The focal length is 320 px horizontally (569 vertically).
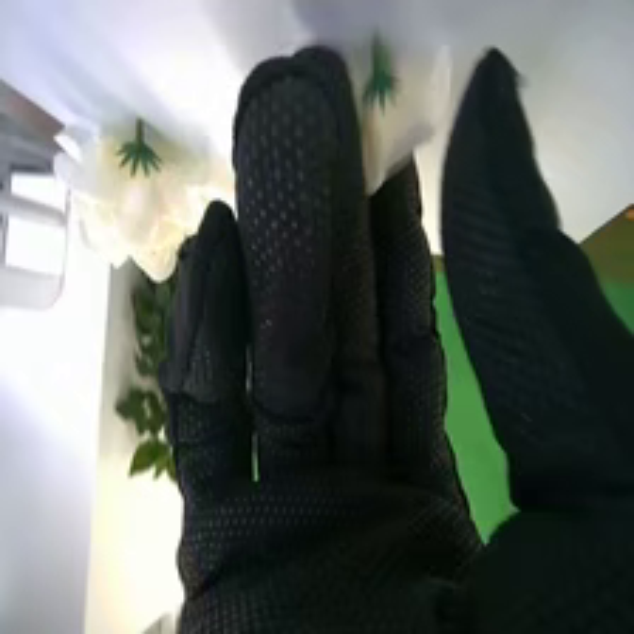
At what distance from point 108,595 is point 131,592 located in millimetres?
250

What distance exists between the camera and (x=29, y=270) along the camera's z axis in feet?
7.381

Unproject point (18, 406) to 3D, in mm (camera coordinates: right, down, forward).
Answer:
(-2474, 421, 2602)

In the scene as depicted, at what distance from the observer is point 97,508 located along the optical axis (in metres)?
2.529

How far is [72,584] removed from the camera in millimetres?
2466

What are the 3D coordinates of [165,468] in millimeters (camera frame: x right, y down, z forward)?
(-1380, 771, 2840)

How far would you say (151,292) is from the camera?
2826mm

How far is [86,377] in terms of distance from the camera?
2558 mm

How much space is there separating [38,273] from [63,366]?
527 millimetres

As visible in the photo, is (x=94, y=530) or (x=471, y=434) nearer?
(x=471, y=434)

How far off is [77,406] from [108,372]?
268mm

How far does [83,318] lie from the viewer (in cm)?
259.2

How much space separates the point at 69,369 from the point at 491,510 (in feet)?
9.902

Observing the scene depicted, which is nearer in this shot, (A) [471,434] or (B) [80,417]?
(A) [471,434]

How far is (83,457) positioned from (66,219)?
41.94 inches

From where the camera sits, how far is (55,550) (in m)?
2.494

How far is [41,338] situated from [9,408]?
1.343 ft

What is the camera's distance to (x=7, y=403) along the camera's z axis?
2618 millimetres

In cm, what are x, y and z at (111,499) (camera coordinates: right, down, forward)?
(-174.2, 86.9, 265.1)

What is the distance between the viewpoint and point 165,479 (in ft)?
10.530
